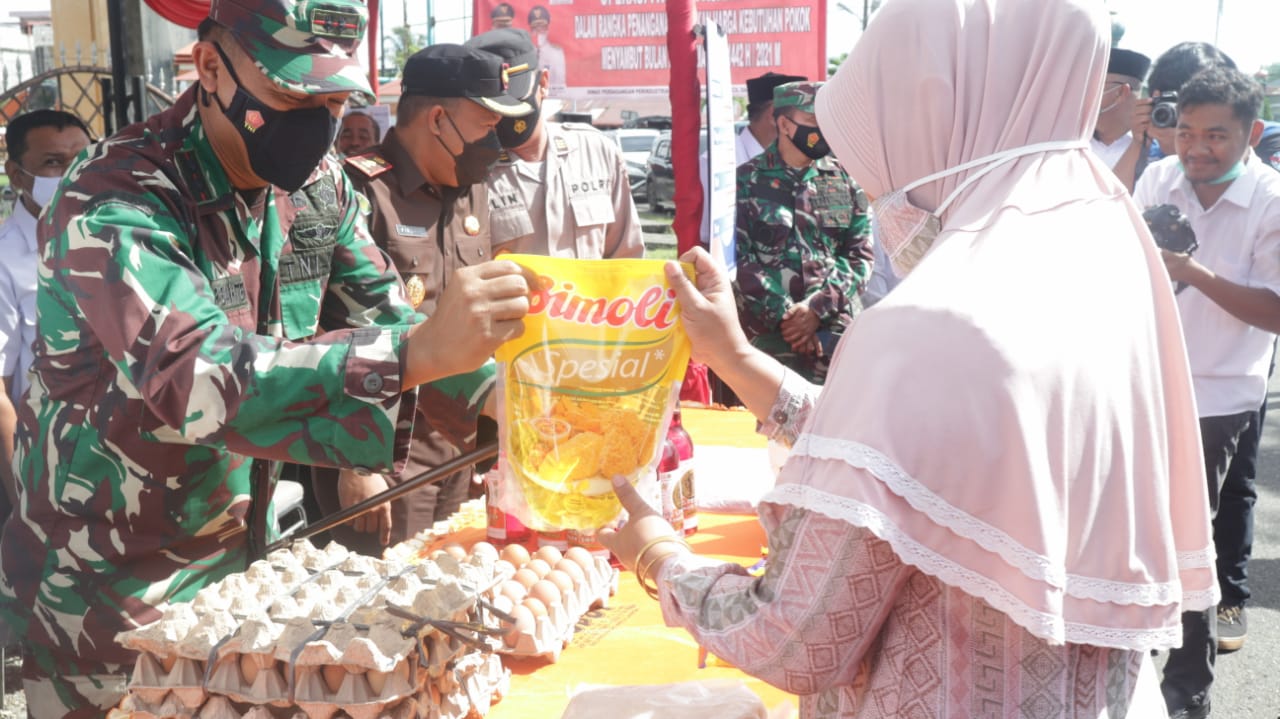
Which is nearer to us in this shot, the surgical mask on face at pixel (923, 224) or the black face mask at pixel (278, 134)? The surgical mask on face.
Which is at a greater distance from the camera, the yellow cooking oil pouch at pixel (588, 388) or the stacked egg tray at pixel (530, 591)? The stacked egg tray.
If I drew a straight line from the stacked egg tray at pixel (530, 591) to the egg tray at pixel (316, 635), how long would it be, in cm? 43.1 centimetres.
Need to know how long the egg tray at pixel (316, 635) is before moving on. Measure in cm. 32.1 centimetres.
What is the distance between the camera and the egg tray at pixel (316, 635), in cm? 149.8 centimetres.
